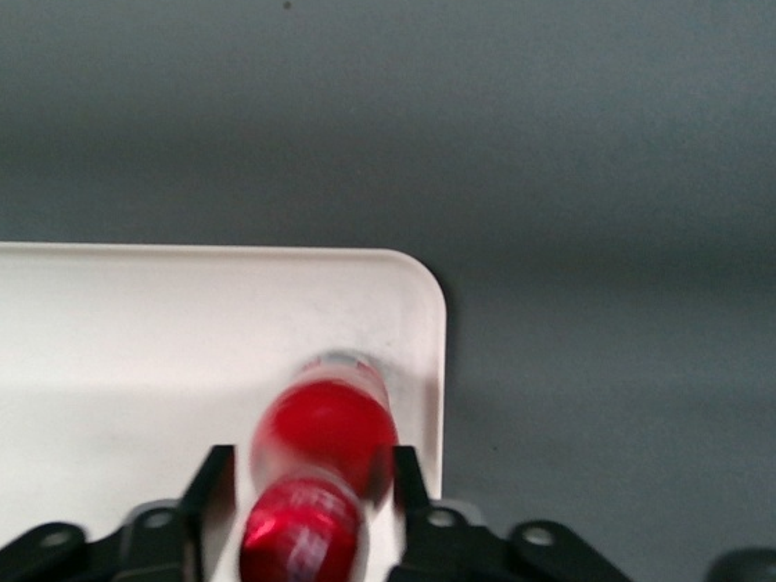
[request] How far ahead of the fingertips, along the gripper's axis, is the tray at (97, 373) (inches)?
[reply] 5.6 in
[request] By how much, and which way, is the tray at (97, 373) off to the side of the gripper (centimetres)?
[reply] left: 12.7 cm
